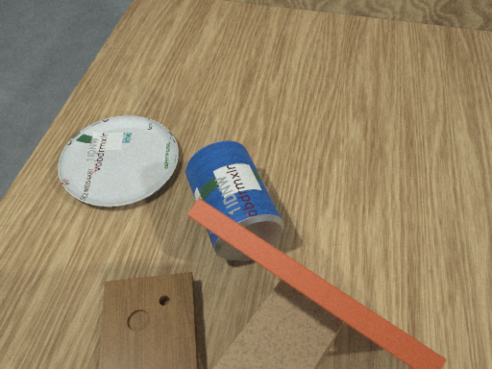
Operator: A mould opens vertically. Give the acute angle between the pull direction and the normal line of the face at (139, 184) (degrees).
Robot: 0
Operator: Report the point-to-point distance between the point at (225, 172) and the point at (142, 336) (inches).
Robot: 6.7
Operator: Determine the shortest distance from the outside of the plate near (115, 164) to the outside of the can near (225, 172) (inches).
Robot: 1.2
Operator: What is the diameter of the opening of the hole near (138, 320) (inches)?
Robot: 0.8
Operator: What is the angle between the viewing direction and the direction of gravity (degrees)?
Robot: 37
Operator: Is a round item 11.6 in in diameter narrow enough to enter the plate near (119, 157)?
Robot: no
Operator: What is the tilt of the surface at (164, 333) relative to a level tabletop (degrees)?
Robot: 0
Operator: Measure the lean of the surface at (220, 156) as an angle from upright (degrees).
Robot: 88
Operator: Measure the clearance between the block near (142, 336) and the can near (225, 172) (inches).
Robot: 1.2
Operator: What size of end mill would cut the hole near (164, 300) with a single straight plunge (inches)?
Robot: 0.4
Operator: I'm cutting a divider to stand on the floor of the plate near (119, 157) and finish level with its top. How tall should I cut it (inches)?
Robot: 0.4
